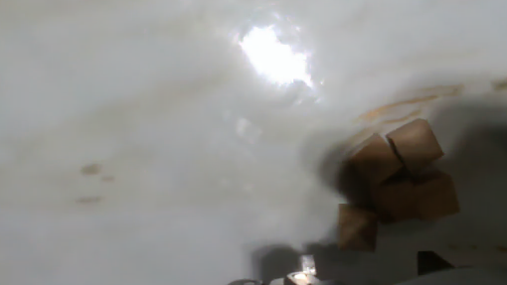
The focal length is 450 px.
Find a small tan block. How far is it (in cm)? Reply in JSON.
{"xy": [357, 219], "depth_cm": 23.3}
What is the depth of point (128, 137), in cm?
24.9
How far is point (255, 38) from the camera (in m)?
0.241
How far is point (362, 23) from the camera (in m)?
0.238
